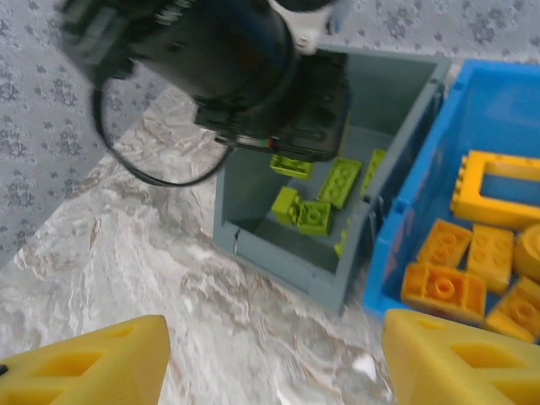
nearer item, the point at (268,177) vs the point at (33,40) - The point at (268,177).
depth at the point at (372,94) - 15.0 inches.
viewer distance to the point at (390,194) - 10.8 inches.
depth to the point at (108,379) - 2.5 inches.
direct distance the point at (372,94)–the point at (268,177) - 6.1 inches.
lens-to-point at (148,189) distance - 19.7 inches.
